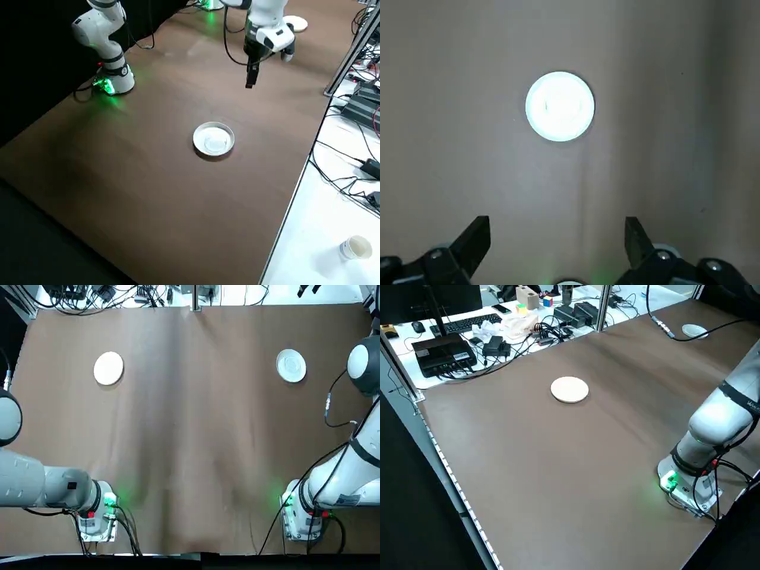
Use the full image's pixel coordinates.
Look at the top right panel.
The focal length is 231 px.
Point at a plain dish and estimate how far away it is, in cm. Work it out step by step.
Position in the image: (560, 107)
Edges: (559, 71), (559, 141)
Size in pixels = 141 - 71 = 70 px
Real size: about 18.8 cm
Depth = focal length * real size / size in pixels = 231 * 18.8 / 70 = 62.0 cm
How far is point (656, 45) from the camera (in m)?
0.604
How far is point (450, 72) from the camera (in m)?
0.635
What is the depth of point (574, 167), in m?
0.663
